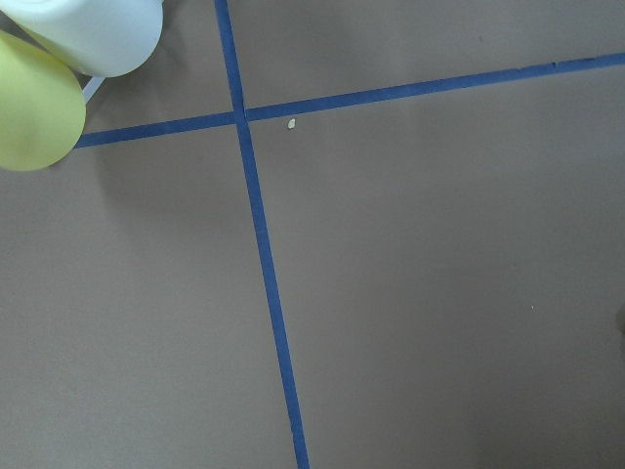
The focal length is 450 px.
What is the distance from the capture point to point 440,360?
390 mm

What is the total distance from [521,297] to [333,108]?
22.7 cm

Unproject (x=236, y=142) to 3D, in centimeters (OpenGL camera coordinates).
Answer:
(-6.1, 7.6, -36.5)

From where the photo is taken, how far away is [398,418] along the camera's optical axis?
1.279ft

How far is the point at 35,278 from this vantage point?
1.174ft

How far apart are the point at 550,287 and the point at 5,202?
45.3cm

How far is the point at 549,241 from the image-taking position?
39.1 cm

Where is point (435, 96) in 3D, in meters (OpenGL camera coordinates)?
(0.101, 0.117, -0.376)

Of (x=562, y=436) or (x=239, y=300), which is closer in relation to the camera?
(x=239, y=300)

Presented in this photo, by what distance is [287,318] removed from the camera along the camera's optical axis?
0.377 meters

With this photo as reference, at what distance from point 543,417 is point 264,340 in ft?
0.840

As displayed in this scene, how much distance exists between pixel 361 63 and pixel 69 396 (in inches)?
14.11

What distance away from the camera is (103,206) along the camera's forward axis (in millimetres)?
359

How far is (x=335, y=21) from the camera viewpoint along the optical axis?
14.41 inches

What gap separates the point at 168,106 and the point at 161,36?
55 mm

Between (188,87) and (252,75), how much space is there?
51mm

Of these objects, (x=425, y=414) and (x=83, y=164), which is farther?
(x=425, y=414)

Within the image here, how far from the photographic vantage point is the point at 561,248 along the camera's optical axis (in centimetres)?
39.2

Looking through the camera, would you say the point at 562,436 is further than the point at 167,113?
Yes

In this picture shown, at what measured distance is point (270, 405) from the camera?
380 mm

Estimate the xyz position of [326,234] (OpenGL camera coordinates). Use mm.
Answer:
(11, 3, -375)
